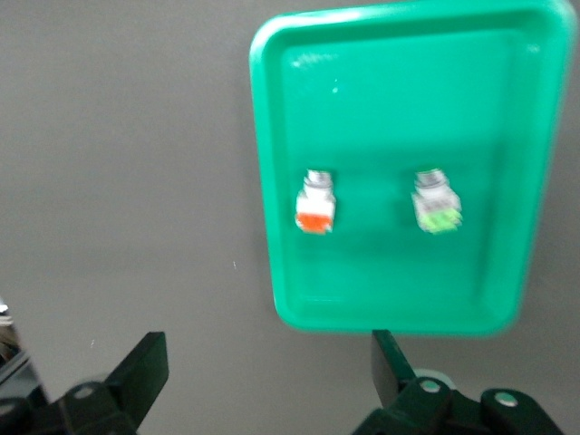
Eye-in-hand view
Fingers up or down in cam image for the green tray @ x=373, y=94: up
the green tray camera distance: 33.4 centimeters
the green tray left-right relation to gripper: right
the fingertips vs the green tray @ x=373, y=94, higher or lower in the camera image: lower
